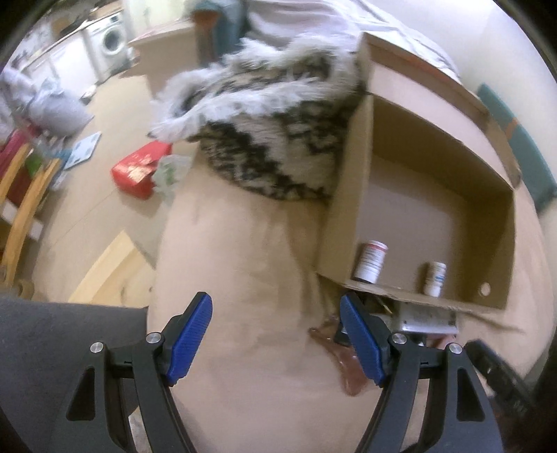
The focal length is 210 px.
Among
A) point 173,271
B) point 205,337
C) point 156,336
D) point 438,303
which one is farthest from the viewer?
point 173,271

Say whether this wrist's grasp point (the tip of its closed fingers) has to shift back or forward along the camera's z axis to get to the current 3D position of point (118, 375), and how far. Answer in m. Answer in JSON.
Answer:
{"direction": "back", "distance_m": 0.076}

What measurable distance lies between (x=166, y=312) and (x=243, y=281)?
0.094 meters

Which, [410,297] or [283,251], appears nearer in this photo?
[410,297]

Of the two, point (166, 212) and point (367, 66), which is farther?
point (166, 212)

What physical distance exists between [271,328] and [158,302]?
12.8cm

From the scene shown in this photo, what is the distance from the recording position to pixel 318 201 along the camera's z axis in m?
0.271

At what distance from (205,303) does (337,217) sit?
0.148m

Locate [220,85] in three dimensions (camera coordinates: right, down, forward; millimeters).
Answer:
(-81, -219, 246)

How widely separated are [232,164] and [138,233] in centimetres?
64.5

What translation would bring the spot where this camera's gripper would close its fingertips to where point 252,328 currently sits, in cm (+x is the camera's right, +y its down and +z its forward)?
(-2.4, 5.9, 7.4)

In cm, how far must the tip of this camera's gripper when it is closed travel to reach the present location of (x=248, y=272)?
10.2

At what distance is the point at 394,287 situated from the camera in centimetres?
23.8

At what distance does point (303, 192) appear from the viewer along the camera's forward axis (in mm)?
262

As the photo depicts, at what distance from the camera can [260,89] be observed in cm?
22.3

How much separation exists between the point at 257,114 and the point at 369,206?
0.585 ft

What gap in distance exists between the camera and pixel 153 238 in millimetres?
691

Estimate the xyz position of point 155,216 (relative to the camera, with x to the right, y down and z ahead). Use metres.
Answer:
(-0.462, -0.078, 0.723)

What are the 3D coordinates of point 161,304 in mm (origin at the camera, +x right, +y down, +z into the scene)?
(-127, 75, 205)

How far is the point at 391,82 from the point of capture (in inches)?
7.31

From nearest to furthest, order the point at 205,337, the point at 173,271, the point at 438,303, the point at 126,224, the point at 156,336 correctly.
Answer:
the point at 156,336
the point at 438,303
the point at 205,337
the point at 173,271
the point at 126,224

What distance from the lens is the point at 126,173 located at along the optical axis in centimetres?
67.7

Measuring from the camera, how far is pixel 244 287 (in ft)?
0.727

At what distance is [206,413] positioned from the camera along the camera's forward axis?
0.161 metres

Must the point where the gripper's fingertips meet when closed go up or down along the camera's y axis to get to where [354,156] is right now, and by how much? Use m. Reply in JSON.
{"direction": "up", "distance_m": 0.110}

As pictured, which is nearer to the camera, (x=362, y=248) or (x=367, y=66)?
(x=367, y=66)

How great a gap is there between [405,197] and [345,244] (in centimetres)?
16.9
